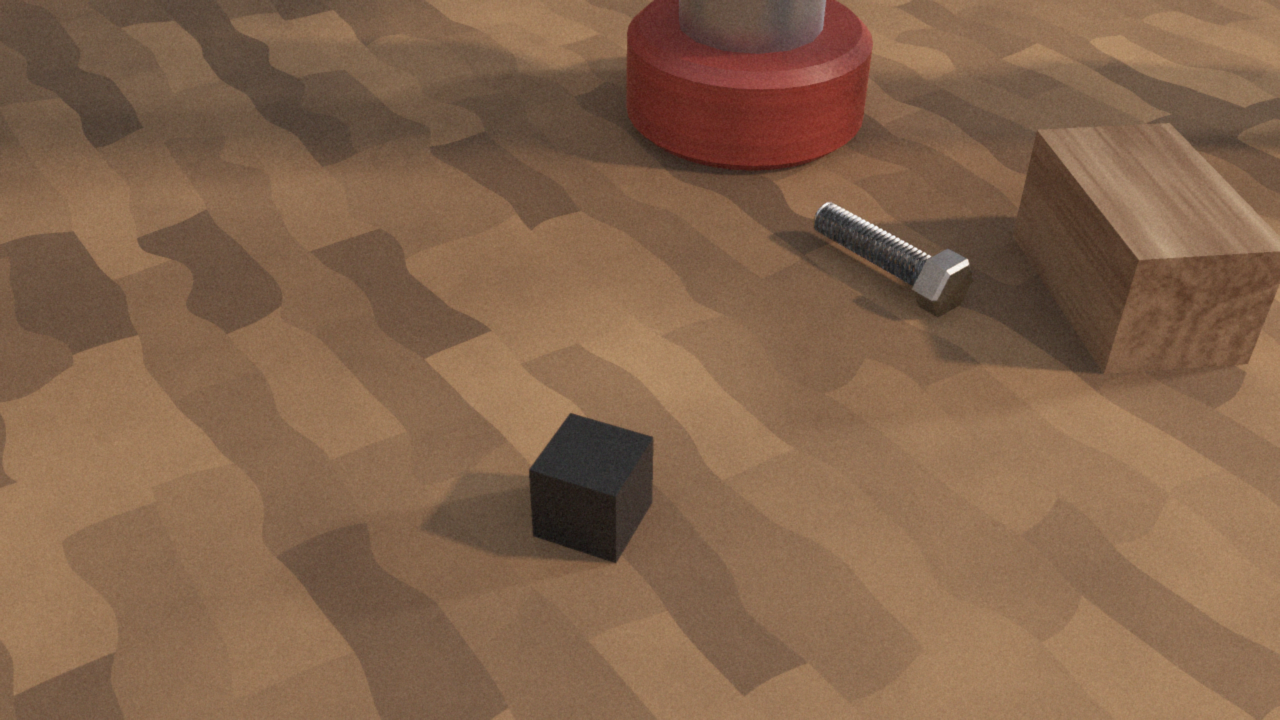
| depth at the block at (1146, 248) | 0.31 m. |
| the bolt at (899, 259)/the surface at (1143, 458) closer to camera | The surface at (1143, 458). |
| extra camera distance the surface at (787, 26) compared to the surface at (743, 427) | 0.09 m. |
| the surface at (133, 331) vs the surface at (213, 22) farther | The surface at (213, 22). |
